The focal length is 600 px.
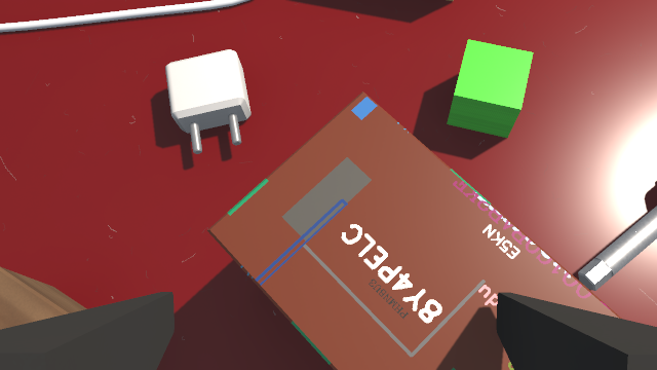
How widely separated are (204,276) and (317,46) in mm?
130

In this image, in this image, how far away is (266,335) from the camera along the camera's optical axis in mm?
264

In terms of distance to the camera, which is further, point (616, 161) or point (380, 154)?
point (616, 161)

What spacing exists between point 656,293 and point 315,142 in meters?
0.166

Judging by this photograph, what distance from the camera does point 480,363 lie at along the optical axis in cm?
17.2

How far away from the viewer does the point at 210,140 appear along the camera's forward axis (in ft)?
0.979

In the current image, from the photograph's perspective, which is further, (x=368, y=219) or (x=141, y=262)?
(x=141, y=262)

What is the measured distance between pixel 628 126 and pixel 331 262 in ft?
0.587

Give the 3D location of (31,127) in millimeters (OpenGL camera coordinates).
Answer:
(-152, 29, -309)

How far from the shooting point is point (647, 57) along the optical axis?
0.296 m

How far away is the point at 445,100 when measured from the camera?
11.67 inches

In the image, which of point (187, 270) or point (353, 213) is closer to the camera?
point (353, 213)

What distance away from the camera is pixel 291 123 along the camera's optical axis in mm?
298

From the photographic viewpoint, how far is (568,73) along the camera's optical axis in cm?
29.6

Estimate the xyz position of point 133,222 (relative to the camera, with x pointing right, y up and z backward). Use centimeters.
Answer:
(-9.2, -1.8, -28.7)

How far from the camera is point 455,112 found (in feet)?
0.914

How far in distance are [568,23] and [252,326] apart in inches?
8.49
